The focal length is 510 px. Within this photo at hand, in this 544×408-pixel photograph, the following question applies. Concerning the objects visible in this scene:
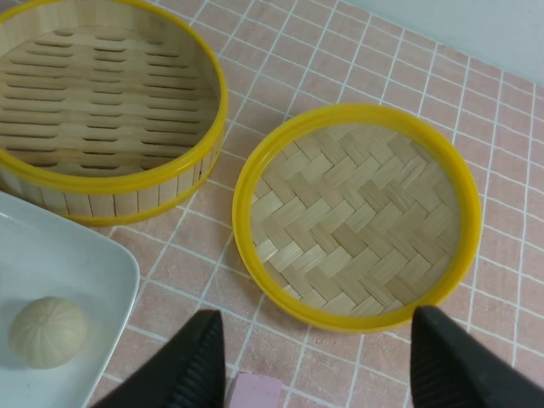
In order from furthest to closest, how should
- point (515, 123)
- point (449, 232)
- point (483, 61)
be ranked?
point (483, 61) → point (515, 123) → point (449, 232)

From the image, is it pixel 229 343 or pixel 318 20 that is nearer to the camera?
pixel 229 343

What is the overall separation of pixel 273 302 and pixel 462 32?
1.523 ft

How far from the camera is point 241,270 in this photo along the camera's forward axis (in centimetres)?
46.8

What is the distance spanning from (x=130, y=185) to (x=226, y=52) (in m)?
0.256

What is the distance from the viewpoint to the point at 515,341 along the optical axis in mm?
483

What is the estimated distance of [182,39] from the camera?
0.534 m

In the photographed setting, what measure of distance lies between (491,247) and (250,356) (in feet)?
0.932

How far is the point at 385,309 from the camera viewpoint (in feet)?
1.465

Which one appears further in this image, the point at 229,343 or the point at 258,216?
the point at 258,216

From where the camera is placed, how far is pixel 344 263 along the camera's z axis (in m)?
0.474

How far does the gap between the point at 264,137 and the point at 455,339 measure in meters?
0.471

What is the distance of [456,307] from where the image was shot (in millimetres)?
490

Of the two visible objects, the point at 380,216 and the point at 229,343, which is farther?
the point at 380,216

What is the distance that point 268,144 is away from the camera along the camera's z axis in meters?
0.509

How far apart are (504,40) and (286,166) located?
1.237 feet

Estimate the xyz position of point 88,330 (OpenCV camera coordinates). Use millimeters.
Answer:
(-143, 99, 409)

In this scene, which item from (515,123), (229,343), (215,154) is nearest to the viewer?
(229,343)

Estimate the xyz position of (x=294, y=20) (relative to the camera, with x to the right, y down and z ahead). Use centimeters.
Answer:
(3.0, -23.7, 66.7)

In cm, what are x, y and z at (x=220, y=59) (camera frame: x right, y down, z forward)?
(-6.0, -16.7, 60.3)

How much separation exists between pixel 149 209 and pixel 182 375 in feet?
1.280

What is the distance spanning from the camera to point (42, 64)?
51.6cm

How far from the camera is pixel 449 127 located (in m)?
0.618
